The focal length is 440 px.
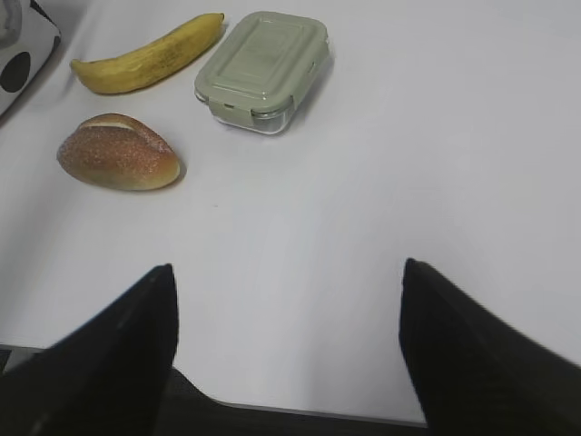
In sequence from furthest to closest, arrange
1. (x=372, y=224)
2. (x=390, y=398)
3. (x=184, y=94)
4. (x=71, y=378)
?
(x=184, y=94) → (x=372, y=224) → (x=390, y=398) → (x=71, y=378)

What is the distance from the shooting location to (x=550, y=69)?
473 millimetres

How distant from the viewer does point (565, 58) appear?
48.1cm

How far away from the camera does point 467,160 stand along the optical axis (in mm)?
416

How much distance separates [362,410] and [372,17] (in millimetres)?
450

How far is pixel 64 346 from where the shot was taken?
0.080m

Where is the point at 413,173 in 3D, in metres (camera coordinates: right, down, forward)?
(0.112, -0.026, 0.414)

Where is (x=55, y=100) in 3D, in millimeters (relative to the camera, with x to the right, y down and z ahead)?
(-277, -118, 526)

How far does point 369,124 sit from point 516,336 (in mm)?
386

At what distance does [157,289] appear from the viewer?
102mm

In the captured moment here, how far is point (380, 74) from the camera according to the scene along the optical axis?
1.626 feet

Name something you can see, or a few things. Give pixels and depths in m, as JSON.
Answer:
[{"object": "bread", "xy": [119, 152], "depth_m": 0.390}, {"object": "banana", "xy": [144, 59], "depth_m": 0.496}, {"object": "lunch box", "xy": [262, 68], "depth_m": 0.429}]

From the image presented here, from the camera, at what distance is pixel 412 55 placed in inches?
20.01

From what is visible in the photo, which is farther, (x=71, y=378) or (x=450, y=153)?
(x=450, y=153)

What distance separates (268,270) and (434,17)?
38.1cm

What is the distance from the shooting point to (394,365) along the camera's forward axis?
0.319 m

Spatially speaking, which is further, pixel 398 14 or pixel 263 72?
pixel 398 14

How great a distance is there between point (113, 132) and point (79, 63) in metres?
0.171
